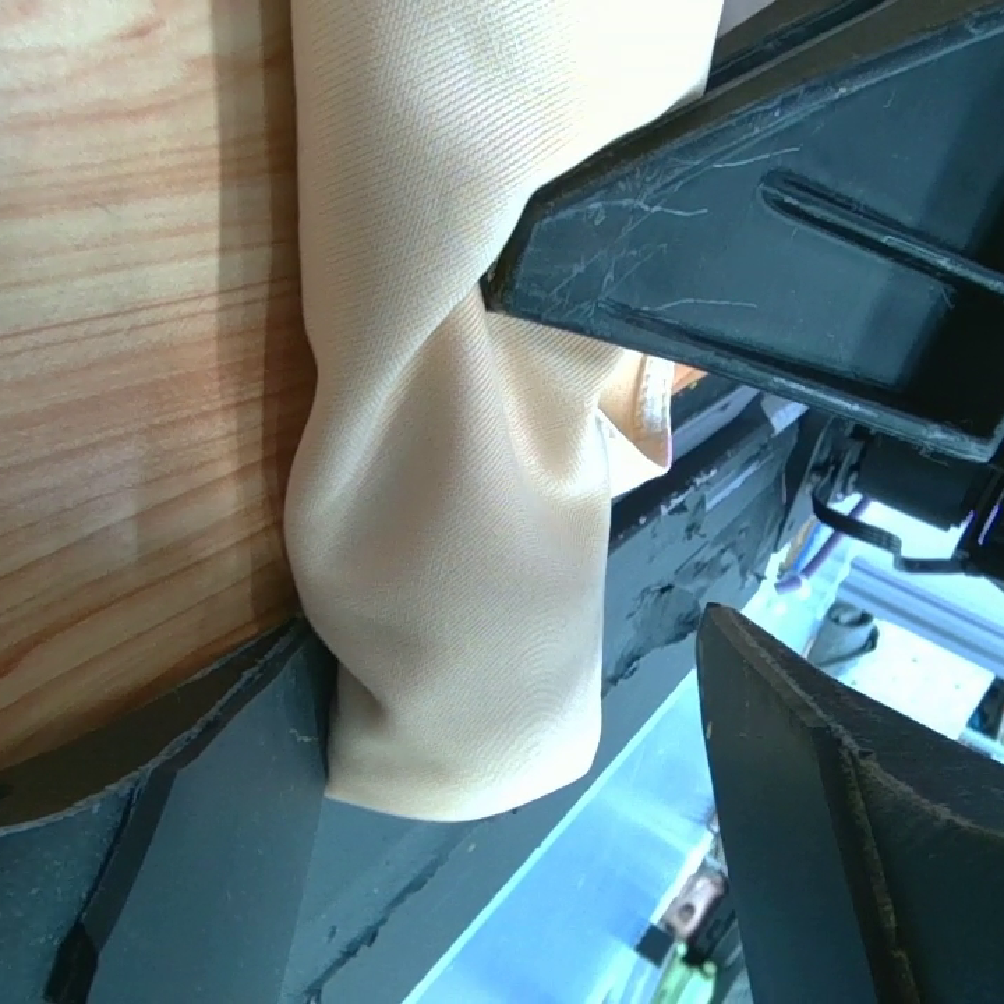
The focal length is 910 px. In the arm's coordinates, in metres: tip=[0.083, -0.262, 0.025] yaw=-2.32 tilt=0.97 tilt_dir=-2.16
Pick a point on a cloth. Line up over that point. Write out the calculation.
Cloth: at (487, 416)
Going straight down, the gripper lands at: (517, 626)
Gap right in the image ≈ -0.005 m
Gap up in the image ≈ 0.045 m
Image right, in the arm's axes = (cos(yaw), sin(yaw)) = (cos(-2.32), sin(-2.32)) = (-0.681, -0.732)
Image up, in the arm's axes = (-sin(yaw), cos(yaw)) = (0.732, -0.681)
Move = gap right · image right + gap up · image up = -0.005 · (-0.681, -0.732) + 0.045 · (0.732, -0.681) = (0.036, -0.027) m
Target = tip + move = (0.083, -0.262) + (0.036, -0.027) = (0.119, -0.289) m
Length of the move = √(0.036² + (-0.027)²) = 0.045 m
Already lined up (within 0.02 m)? 0.045 ≥ 0.02, so no
